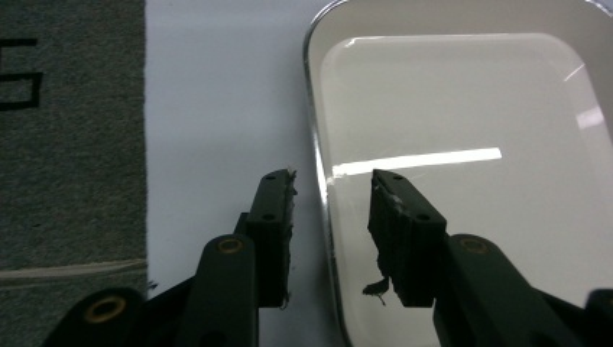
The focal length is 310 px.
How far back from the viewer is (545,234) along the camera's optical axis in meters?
0.138

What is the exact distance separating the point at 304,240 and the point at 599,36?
18.3 centimetres

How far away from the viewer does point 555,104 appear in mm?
154

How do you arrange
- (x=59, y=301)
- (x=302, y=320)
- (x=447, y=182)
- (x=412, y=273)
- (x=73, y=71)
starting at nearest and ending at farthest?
1. (x=412, y=273)
2. (x=302, y=320)
3. (x=447, y=182)
4. (x=59, y=301)
5. (x=73, y=71)

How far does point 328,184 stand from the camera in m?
0.132

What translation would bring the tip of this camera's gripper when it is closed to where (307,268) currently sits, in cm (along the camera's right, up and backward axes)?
(-0.9, -3.0, -0.9)

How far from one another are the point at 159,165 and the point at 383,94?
0.102 m

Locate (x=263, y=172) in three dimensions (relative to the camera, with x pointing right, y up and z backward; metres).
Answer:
(-0.018, 0.000, -0.130)

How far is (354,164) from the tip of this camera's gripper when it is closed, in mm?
27

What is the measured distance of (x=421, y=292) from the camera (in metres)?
0.075

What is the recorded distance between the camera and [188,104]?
5.23 inches

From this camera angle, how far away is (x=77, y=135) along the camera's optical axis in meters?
0.763

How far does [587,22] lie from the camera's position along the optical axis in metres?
0.161

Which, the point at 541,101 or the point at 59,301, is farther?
the point at 59,301

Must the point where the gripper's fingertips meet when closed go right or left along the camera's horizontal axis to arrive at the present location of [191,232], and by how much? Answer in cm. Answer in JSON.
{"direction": "left", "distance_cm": 5.4}

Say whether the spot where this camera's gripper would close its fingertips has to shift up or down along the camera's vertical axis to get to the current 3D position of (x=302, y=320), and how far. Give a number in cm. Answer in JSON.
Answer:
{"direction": "down", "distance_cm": 4.8}

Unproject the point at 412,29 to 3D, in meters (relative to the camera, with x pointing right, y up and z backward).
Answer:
(0.052, 0.071, -0.154)

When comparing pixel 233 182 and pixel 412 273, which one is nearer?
pixel 412 273

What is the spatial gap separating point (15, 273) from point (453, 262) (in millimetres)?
924

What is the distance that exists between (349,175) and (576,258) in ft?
0.351

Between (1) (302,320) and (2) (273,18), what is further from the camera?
(2) (273,18)

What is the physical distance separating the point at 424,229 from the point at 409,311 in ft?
0.229

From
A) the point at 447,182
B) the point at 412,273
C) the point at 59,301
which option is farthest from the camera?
the point at 59,301

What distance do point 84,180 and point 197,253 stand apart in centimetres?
78.6

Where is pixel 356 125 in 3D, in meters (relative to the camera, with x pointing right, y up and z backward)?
(0.022, 0.022, -0.140)

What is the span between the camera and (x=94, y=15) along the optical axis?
84.5 centimetres

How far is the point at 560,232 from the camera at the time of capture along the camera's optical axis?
139 millimetres
